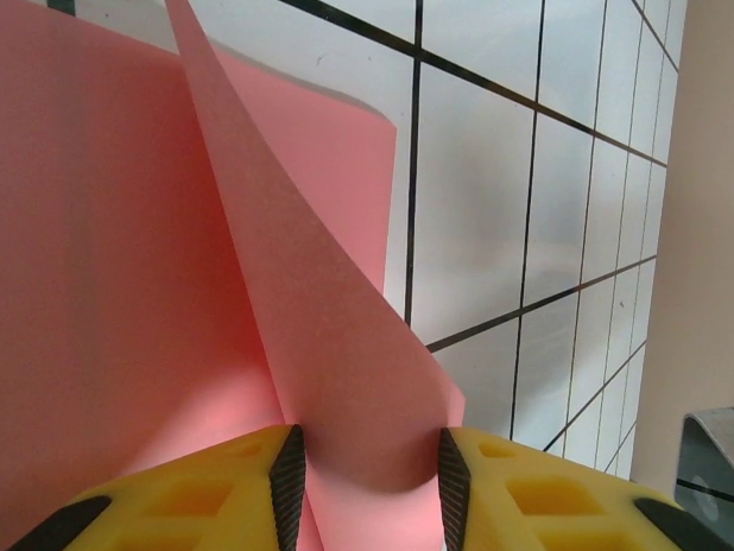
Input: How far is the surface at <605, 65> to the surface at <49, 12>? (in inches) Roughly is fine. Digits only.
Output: 13
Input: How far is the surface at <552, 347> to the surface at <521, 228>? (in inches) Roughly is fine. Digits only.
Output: 4
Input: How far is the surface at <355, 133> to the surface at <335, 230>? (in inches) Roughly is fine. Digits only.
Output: 1
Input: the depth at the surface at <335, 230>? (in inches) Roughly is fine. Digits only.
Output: 5
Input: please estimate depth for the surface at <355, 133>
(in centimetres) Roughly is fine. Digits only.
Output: 13
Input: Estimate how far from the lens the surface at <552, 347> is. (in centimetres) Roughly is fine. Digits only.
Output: 28
